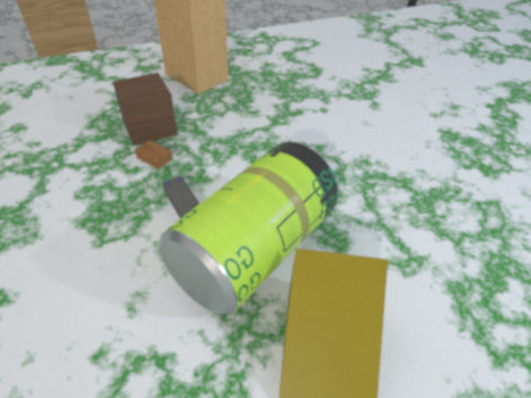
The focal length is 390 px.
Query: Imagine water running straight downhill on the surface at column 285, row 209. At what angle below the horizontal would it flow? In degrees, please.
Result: 43
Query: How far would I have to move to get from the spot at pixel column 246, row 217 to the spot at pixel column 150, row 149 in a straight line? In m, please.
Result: 0.170
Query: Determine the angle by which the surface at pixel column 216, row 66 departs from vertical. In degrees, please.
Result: 0
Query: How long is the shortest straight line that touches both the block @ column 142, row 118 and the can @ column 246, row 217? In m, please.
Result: 0.121
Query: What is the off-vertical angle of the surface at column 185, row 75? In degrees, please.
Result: 0
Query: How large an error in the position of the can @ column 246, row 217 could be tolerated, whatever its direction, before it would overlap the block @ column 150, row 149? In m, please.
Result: 0.096
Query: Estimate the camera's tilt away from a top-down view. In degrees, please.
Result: 46
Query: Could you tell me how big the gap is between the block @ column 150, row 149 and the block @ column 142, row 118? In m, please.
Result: 0.011
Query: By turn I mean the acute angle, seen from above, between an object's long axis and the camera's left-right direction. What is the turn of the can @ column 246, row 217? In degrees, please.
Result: 52
